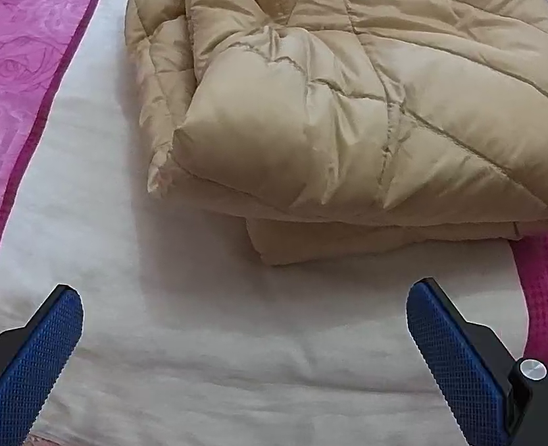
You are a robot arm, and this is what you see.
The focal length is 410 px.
(1) Determine whether point [319, 215] is located at a distance greater than 8.4 cm from the camera. Yes or no?
Solution: yes
(2) How far back from the lens is point [12, 111]?
Solution: 22.2 cm
(3) Depth reading at point [414, 420]?
Solution: 18.1 cm
(4) Check if point [210, 113] is closer to camera than point [252, 12]. Yes or no?
Solution: yes
